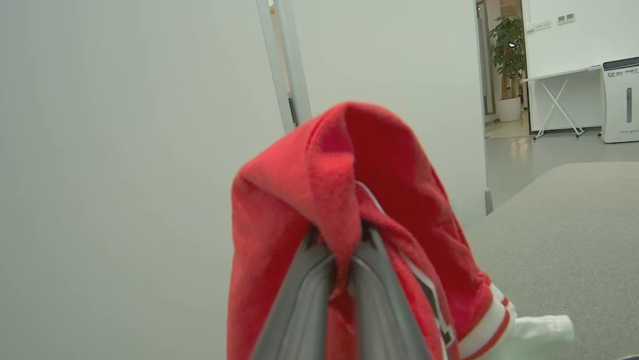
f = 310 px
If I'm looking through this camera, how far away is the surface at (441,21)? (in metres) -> 1.087 m
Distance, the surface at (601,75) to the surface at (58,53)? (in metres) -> 3.672 m
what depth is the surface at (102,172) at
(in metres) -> 0.480 m
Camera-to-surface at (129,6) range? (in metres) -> 0.493 m
